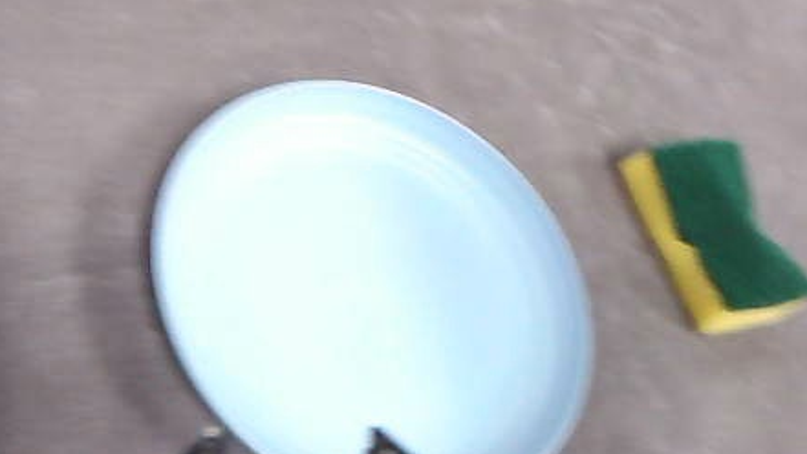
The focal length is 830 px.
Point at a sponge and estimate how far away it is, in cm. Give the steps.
Position in the image: (736, 282)
Endpoints: (670, 143), (765, 323)
Span in pixels = sqrt((765 - 670)^2 + (323 - 143)^2) = 204 px
True span: about 10.6 cm
Distance = focal length * true span / span in pixels = 830 * 10.6 / 204 = 43.1 cm
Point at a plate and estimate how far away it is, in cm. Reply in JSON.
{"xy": [363, 273], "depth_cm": 37.5}
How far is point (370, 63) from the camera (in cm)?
44.6
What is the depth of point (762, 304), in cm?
41.8
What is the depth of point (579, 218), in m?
0.450
